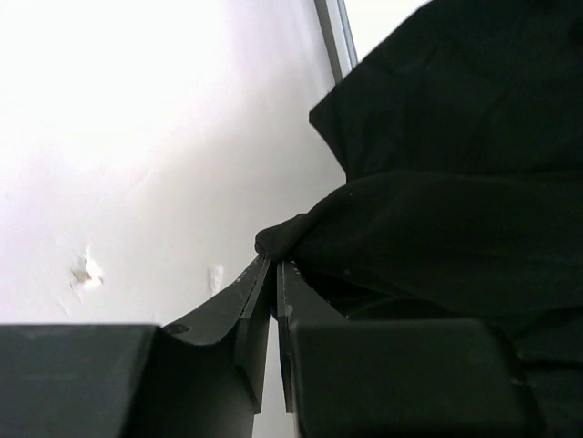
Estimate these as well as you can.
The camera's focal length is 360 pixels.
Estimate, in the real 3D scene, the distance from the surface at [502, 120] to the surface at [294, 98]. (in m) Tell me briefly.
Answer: Roughly 0.148 meters.
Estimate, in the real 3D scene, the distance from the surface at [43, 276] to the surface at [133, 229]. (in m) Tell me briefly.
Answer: Roughly 0.046 meters.
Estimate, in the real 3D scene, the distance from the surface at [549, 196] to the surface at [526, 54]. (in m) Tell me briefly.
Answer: Roughly 0.066 meters.
